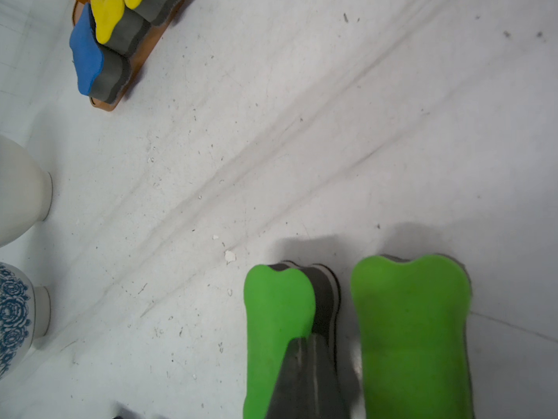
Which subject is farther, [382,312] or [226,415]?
[226,415]

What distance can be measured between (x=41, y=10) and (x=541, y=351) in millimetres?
587

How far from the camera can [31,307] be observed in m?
0.274

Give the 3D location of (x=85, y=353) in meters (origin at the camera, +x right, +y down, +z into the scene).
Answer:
(-0.161, 0.113, 0.245)

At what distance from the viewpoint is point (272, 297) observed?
0.328 ft

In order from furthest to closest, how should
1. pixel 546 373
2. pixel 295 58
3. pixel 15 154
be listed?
pixel 15 154 → pixel 295 58 → pixel 546 373

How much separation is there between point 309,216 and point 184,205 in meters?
0.093

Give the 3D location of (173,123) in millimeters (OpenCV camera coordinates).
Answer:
(-72, -57, 192)

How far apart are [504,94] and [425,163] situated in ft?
0.107

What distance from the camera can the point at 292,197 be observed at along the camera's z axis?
0.429 feet

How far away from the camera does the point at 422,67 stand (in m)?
0.098

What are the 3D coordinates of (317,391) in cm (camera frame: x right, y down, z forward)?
(1.0, 4.4, 6.9)

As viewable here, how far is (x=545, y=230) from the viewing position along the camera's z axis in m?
0.075

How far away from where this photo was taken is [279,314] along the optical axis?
0.097 m

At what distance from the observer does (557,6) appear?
0.075 m

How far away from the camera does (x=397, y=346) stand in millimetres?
76

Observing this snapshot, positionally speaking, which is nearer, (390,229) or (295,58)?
(390,229)

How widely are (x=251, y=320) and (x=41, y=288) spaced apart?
1.003ft

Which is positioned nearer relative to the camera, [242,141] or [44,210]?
[242,141]

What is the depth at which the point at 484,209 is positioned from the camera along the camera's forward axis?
3.32 inches

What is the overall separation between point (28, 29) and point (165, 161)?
1.365ft

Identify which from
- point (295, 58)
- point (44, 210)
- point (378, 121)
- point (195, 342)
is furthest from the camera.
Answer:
point (44, 210)

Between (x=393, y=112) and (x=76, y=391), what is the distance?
320 mm
